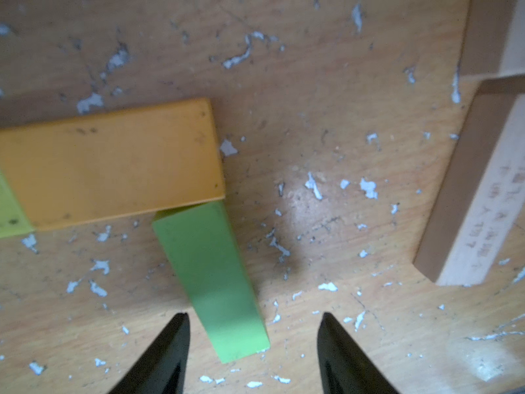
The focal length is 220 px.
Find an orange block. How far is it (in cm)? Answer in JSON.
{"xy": [107, 163], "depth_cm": 6.6}
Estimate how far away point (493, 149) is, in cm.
8.1
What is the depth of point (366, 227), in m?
0.10
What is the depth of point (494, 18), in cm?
6.6
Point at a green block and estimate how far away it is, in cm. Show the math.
Position in the image: (213, 279)
Edge pixels: (184, 291), (245, 269)
Size in the image = sqrt((245 - 184)^2 + (291 - 269)^2) = 65 px
Real size ≈ 2.5 cm
Distance = focal length * real size / size in the image = 220 * 2.5 / 65 = 8.5 cm
